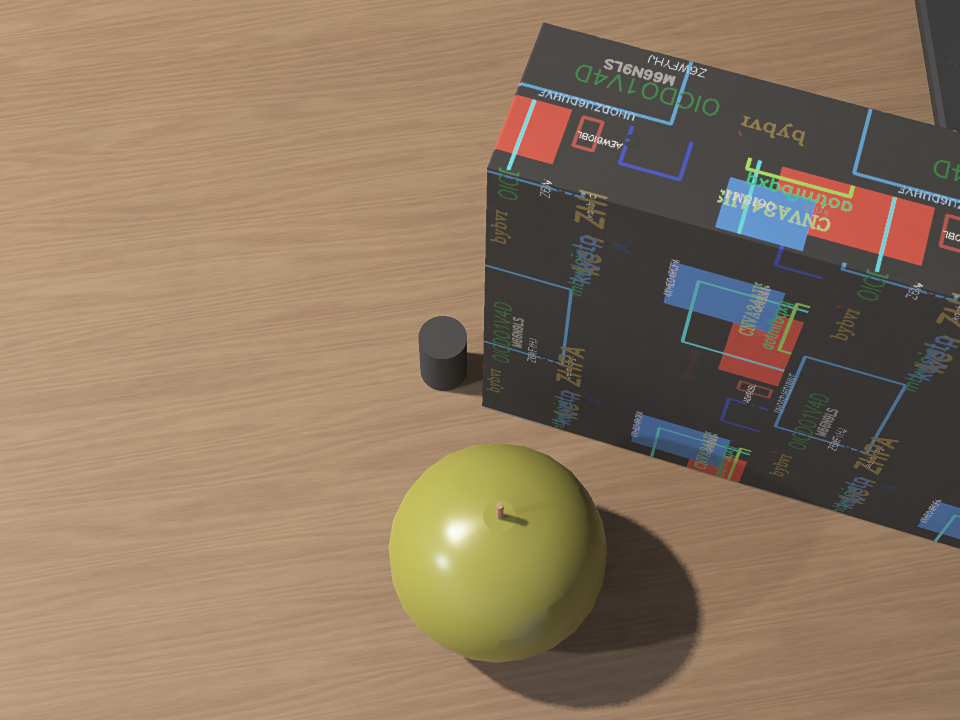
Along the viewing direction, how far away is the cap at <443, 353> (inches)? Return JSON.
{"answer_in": 24}

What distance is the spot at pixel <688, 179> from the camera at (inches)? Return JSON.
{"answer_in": 19}

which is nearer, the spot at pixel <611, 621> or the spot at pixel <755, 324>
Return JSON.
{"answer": "spot at pixel <755, 324>"}

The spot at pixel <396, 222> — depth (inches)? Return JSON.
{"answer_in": 26}

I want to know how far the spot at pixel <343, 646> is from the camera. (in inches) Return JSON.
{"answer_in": 23}

